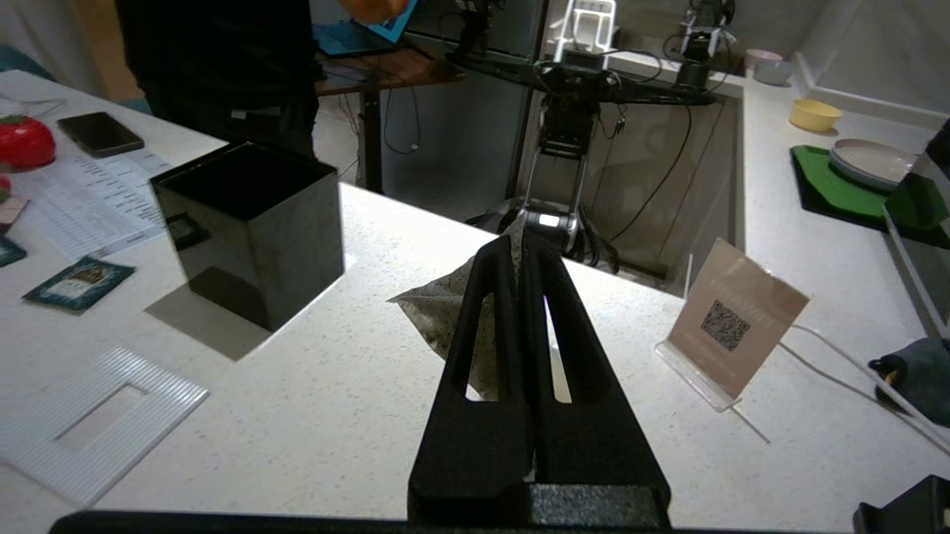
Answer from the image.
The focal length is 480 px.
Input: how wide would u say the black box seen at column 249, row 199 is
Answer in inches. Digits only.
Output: 7.5
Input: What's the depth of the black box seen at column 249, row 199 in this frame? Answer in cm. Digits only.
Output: 57.8
